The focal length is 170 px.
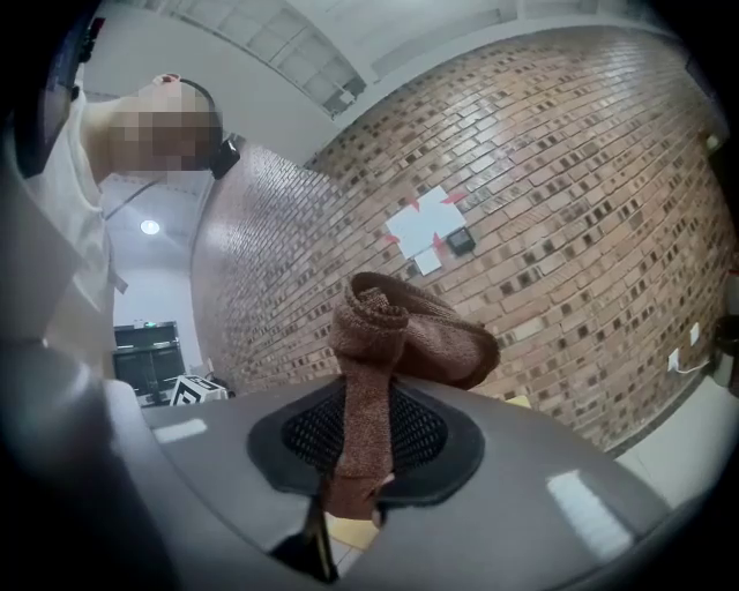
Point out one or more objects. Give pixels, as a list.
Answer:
- brown cloth [397, 336]

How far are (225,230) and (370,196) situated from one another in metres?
2.407

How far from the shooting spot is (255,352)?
154.0 cm

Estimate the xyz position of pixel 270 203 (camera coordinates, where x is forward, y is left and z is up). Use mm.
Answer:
(1347, 883, 762)

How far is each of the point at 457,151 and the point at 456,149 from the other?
1.5cm

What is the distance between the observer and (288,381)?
126.3cm

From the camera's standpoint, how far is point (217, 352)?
7.945 ft

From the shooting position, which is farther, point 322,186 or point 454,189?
point 322,186

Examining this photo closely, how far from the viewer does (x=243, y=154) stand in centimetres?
193.3

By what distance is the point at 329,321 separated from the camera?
100.3 centimetres

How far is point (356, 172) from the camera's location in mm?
891

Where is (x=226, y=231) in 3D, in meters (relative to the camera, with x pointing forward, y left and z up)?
(1.987, 2.010, 0.810)

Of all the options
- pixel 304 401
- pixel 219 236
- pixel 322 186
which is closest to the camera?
pixel 304 401

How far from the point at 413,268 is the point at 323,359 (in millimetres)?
778

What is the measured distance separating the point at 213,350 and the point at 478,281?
4.223 meters

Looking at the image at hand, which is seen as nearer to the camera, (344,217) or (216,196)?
(344,217)

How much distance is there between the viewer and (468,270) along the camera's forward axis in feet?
2.091

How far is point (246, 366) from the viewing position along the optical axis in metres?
1.707
